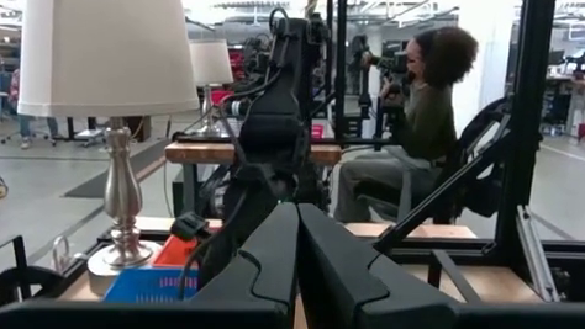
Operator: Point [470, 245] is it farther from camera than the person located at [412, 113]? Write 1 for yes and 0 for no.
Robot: 0
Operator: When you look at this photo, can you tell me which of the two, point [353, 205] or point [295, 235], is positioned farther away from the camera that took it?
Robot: Point [353, 205].
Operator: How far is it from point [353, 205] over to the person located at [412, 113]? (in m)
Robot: About 0.54 metres.
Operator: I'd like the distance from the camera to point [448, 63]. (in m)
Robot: About 1.74 metres.
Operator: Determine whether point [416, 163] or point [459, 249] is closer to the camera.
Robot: Point [459, 249].
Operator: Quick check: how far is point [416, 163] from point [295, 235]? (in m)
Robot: About 1.85 metres.
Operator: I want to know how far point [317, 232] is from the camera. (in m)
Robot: About 0.09 metres.
